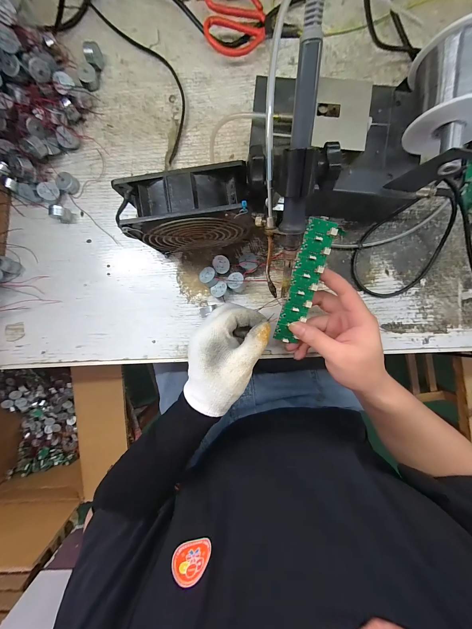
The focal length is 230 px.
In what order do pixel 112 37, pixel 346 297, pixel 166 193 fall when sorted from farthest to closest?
pixel 112 37, pixel 346 297, pixel 166 193

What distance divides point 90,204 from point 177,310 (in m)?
0.191

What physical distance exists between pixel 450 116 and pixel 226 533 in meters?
0.430

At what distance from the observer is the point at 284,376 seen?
455 mm

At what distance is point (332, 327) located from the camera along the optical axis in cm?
27.7

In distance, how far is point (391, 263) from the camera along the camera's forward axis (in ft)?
1.023

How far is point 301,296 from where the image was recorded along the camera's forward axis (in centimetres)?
26.0

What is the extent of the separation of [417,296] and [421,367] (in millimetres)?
767

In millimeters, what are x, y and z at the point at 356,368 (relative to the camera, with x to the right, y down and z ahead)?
(124, 56, 237)

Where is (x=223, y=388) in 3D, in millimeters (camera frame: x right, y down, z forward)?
(-12, 76, 236)

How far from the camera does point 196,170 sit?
199 mm

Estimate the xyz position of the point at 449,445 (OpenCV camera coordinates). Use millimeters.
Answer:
(275, 168, 295)

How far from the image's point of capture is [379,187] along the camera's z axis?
24.6 cm

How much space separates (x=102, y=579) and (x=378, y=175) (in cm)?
48.9

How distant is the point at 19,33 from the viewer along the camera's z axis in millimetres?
264

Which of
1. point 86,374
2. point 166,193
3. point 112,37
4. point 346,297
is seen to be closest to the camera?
point 166,193

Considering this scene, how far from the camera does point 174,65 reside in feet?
1.018

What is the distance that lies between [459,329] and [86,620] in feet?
1.645

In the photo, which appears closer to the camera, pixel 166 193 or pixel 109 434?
pixel 166 193

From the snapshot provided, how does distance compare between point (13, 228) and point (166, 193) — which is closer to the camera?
point (166, 193)

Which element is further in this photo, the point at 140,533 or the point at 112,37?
the point at 112,37

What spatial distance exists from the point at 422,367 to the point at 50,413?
123.2 centimetres

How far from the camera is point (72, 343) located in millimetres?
328
